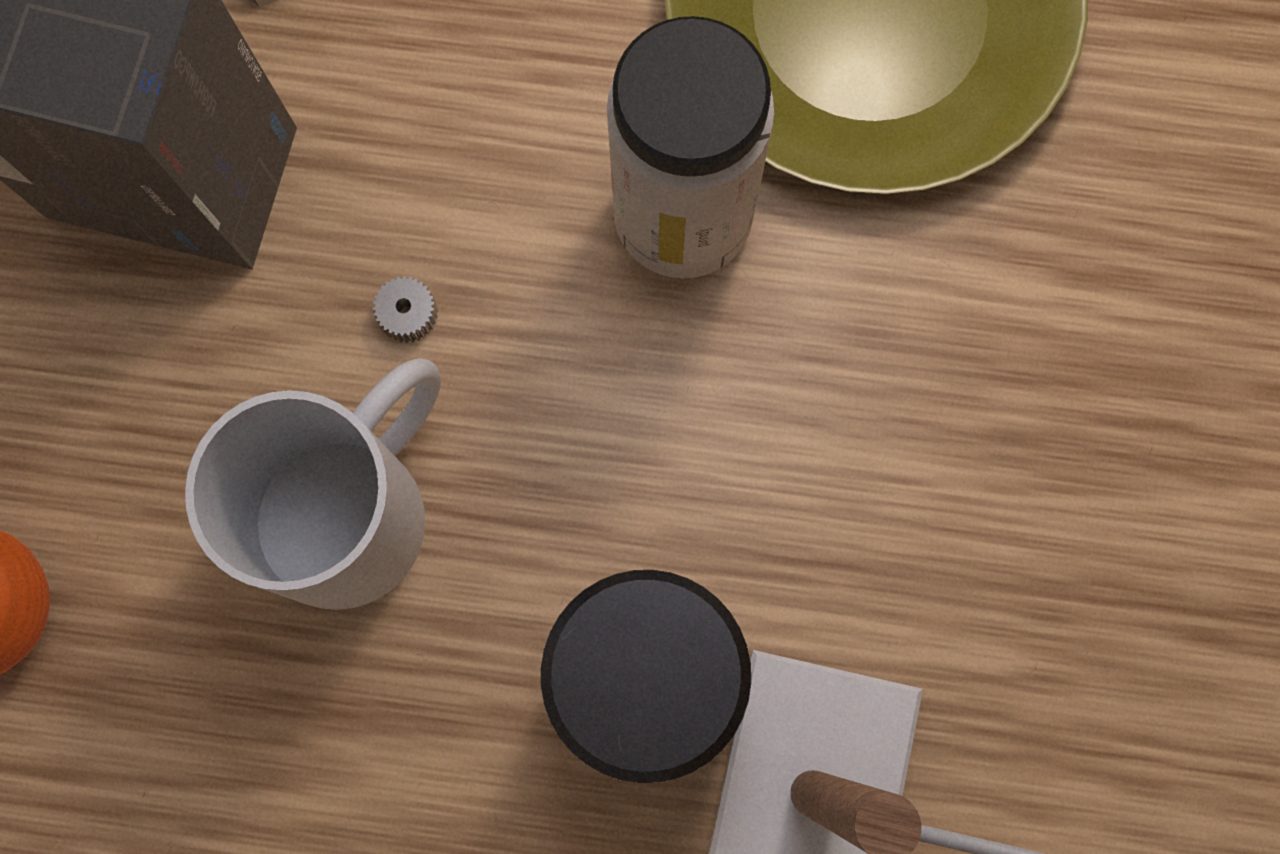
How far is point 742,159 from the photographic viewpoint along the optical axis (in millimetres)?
566

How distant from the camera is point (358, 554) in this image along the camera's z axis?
0.57m

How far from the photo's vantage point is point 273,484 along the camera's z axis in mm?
667

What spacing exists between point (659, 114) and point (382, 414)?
0.15 metres

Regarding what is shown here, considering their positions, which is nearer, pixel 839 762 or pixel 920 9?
pixel 839 762

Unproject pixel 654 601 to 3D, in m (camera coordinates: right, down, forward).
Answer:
(0.005, 0.061, 0.552)

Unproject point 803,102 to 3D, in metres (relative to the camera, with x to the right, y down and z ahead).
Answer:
(0.072, -0.144, 0.697)

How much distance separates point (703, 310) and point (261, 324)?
192mm

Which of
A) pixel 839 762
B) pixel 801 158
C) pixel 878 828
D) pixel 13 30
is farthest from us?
pixel 801 158

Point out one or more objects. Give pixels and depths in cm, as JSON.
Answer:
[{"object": "can", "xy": [646, 676], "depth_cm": 54.7}, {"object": "jar", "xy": [688, 144], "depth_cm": 54.9}]

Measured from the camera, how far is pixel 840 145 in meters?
0.69

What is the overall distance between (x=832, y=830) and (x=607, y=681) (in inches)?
3.68

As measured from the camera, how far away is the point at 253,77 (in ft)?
2.06

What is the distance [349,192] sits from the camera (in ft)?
2.28

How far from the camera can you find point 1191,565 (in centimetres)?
66.3

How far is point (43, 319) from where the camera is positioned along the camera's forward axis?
26.98 inches

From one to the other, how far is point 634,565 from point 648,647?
0.384 feet

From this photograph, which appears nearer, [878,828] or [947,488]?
[878,828]
